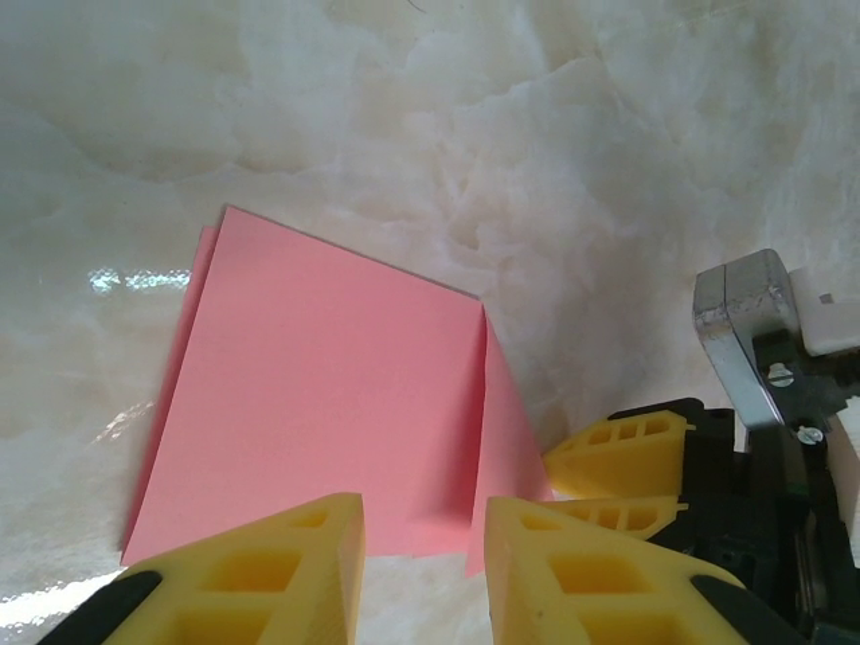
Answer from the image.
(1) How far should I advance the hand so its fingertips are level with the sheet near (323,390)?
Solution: 7.1 cm
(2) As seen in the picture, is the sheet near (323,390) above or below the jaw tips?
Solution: above
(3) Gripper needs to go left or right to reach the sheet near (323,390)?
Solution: left
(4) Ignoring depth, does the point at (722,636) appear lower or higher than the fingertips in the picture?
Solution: lower
